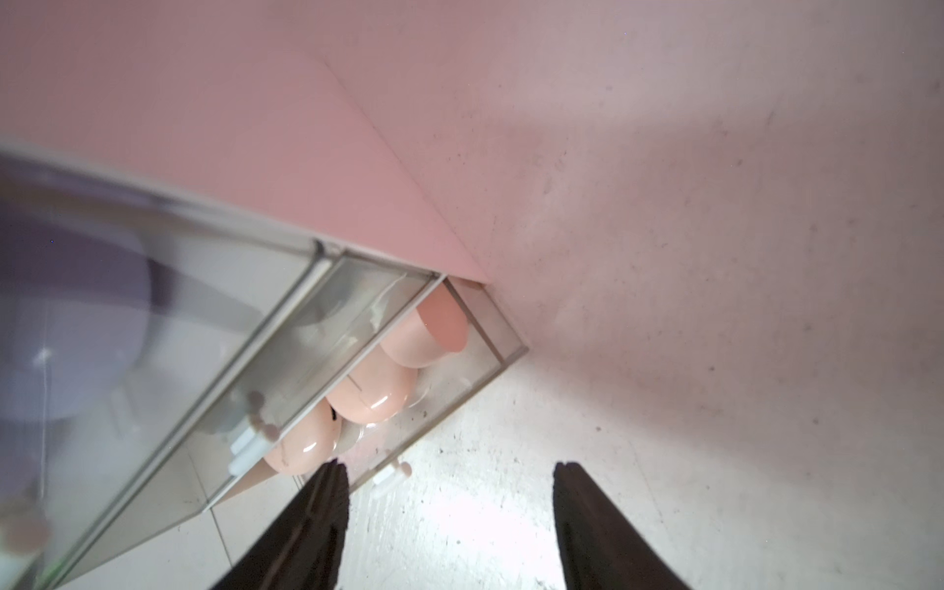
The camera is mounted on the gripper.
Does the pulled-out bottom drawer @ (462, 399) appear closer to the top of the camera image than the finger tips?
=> Yes
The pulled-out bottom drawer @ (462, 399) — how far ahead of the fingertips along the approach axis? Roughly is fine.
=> 0.05 m
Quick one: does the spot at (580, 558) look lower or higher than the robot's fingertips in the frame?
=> Lower
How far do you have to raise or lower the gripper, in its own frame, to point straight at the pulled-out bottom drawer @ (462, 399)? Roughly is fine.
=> Down by 0.02 m
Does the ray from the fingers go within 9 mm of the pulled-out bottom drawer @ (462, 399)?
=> No
